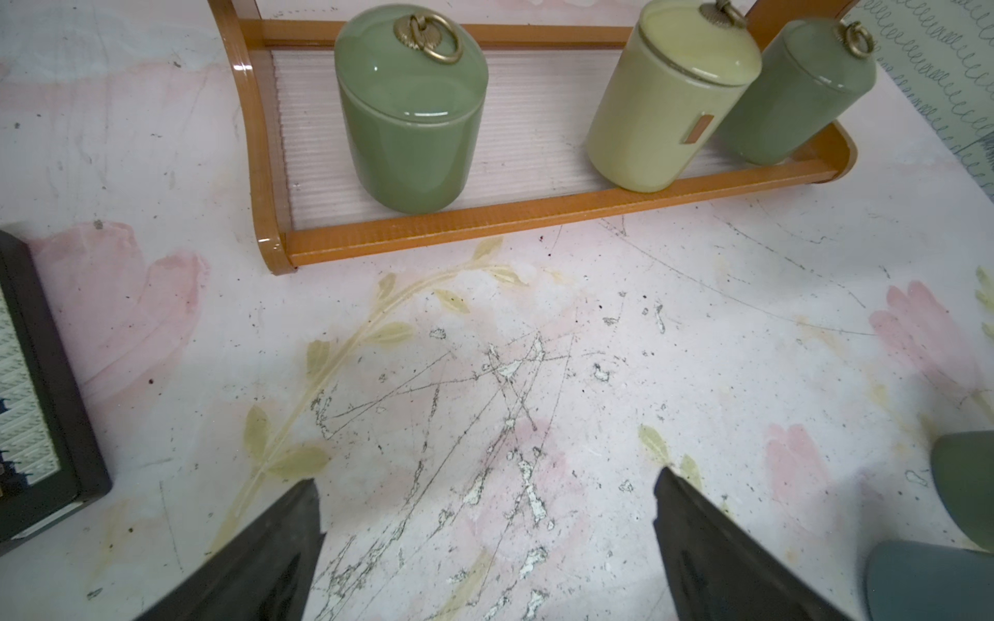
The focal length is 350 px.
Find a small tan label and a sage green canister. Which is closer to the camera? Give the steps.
Small tan label: pixel (705, 119), depth ~ 21.2 cm
Sage green canister: pixel (409, 59), depth ~ 15.6 cm
Comparison: 15.6 < 21.2
Answer: sage green canister
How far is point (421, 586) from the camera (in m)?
0.17
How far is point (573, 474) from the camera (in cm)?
20.9
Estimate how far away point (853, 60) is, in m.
0.24
